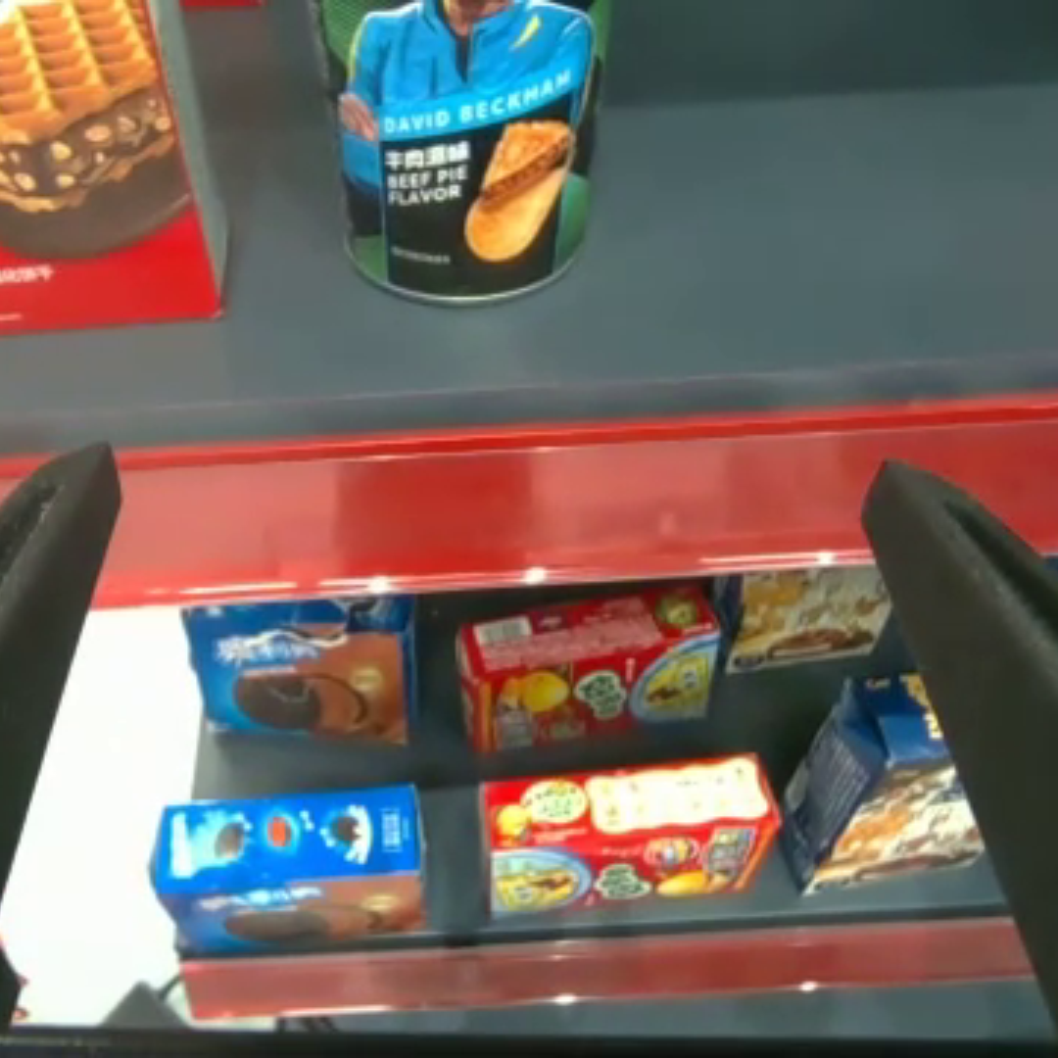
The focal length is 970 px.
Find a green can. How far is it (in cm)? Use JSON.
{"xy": [462, 74], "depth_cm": 20.4}
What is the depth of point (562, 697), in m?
0.553
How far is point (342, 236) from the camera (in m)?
0.267
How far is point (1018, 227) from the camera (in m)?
0.260
